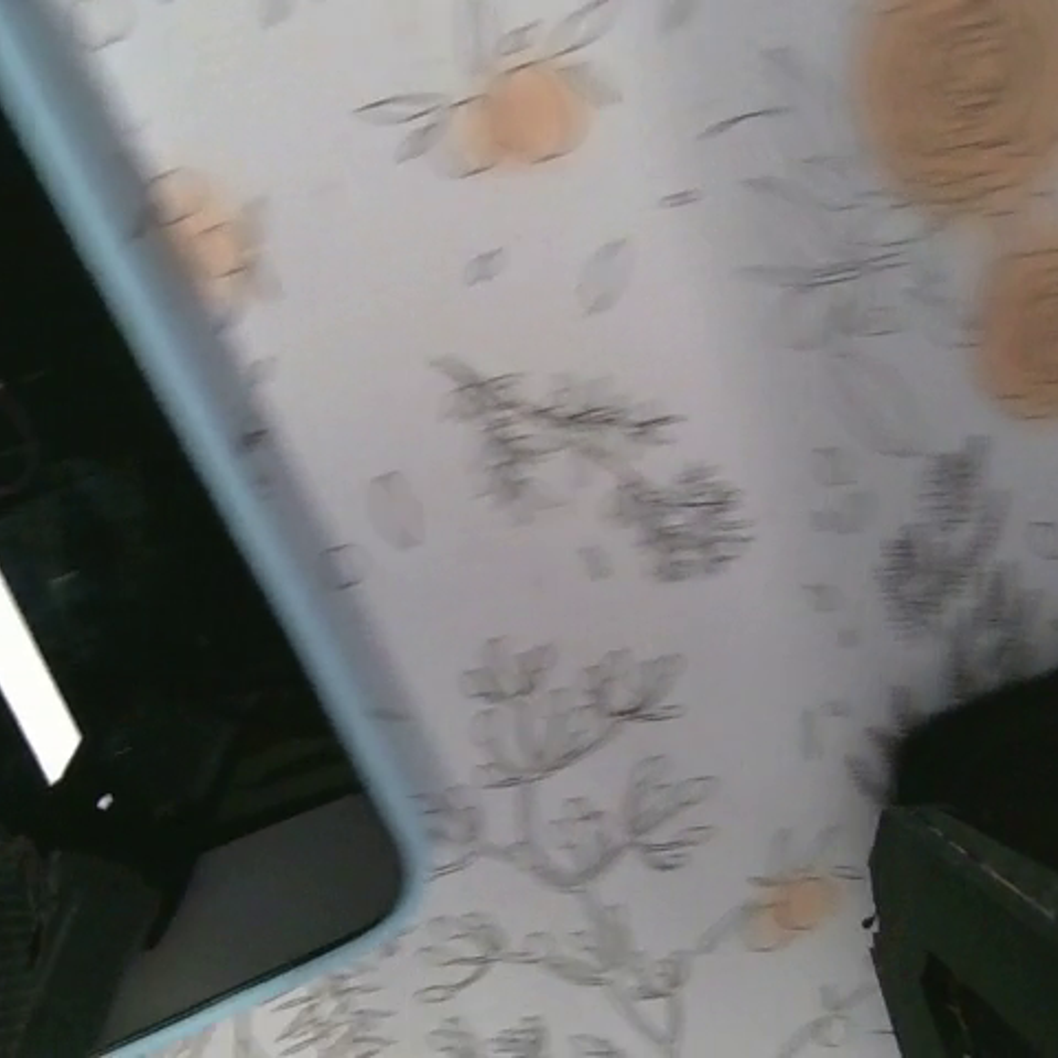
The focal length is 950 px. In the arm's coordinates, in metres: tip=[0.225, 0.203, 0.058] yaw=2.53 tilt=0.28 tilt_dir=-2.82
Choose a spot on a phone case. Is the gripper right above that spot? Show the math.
Phone case: at (170, 397)
Going straight down, the gripper lands at: (410, 684)
Offset right in the image ≈ -0.032 m
Offset up in the image ≈ 0.044 m
Image right, in the arm's axes = (cos(yaw), sin(yaw)) = (cos(2.53), sin(2.53)) = (-0.819, 0.574)
Image up, in the arm's axes = (-sin(yaw), cos(yaw)) = (-0.574, -0.819)
Move = offset right × image right + offset up × image up = -0.032 × (-0.819, 0.574) + 0.044 × (-0.574, -0.819) = (0.001, -0.054) m
Goal = tip + move = (0.225, 0.203) + (0.001, -0.054) = (0.226, 0.149) m
Length of the move = √(0.001² + (-0.054)²) = 0.054 m
Lined up (within 0.02 m)? 0.054 ≥ 0.02, so no
